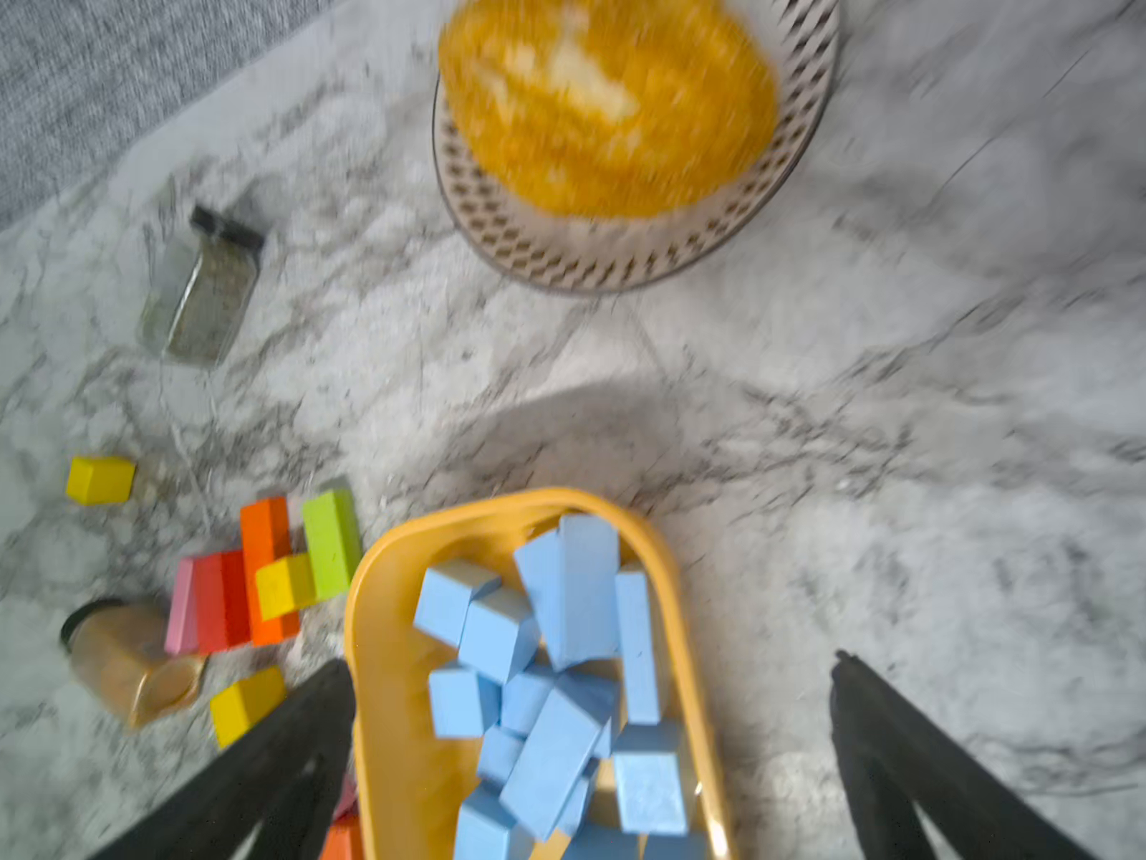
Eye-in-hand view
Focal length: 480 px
To pick up the light blue block @ (498, 646), how wide is it across?
~3.9 cm

Which of these is closer to the viewer: the yellow tray @ (417, 772) or the blue cube @ (656, 777)?
the blue cube

